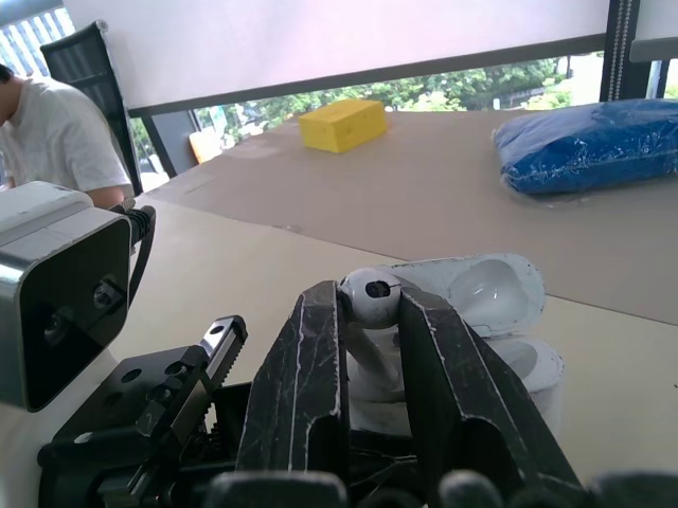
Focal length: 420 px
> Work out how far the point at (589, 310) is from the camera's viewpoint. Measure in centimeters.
around 25.3 cm
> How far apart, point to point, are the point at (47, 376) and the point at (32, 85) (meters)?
around 1.186 m
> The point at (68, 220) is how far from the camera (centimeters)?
around 9.9 cm
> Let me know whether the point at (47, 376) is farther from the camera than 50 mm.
yes
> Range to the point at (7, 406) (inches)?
around 3.8 in
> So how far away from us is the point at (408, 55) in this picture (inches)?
around 32.8 in
